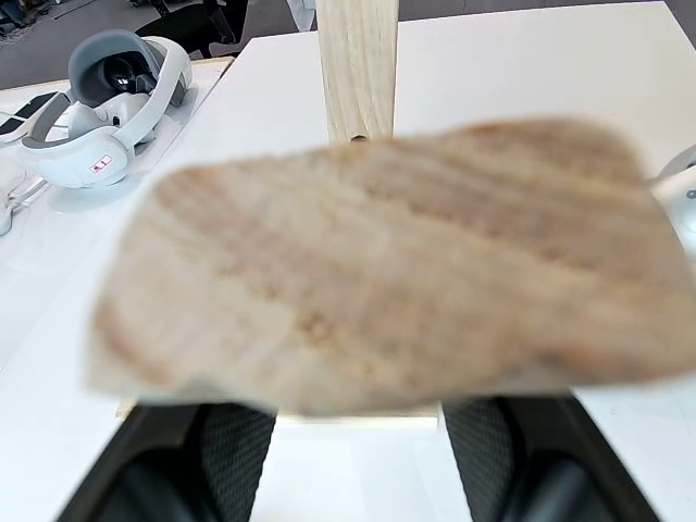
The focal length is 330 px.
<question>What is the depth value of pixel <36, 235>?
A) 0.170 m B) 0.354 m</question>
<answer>B</answer>
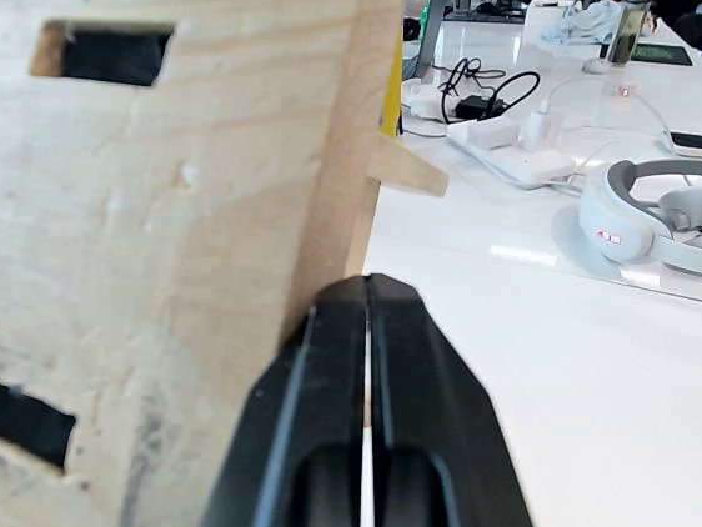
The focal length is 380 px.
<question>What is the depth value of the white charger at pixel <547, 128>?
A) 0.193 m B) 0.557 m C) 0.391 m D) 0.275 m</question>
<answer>B</answer>
